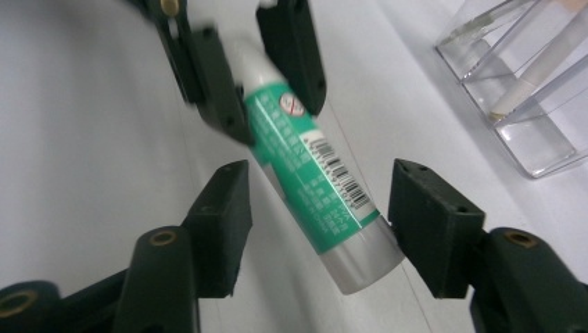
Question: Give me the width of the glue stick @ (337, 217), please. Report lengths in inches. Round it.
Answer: Approx. 1 in.

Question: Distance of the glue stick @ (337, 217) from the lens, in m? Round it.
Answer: Approx. 0.09 m.

